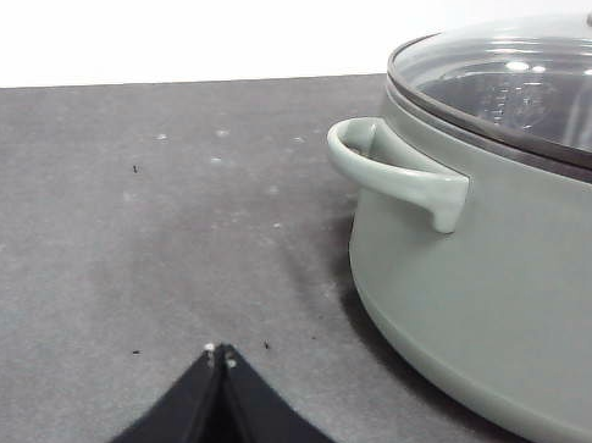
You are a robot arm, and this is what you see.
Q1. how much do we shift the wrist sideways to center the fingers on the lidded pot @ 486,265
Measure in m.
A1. 0.102 m right to line up with the lidded pot @ 486,265.

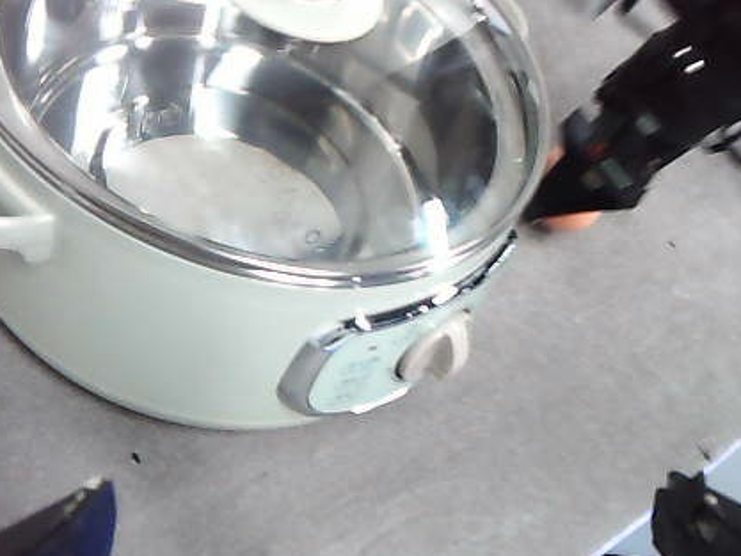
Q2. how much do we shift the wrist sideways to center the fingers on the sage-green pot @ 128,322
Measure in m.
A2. 0.093 m left to line up with the sage-green pot @ 128,322.

